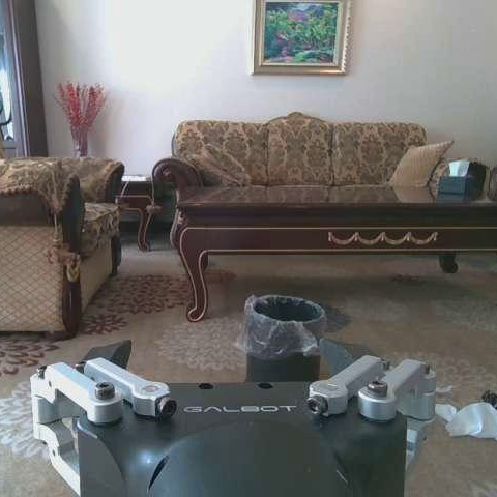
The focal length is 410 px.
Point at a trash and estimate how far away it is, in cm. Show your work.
Location: (478, 419)
Edge pixels: (470, 435), (473, 404)
Size in pixels = sqrt((473 - 470)**2 + (435 - 404)**2) = 31 px
Physical size ~ 7.9 cm
Depth = focal length * physical size / size in pixels = 410 * 7.9 / 31 = 104.5 cm
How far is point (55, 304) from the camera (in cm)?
147.2
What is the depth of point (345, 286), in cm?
218.3
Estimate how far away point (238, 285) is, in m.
2.201
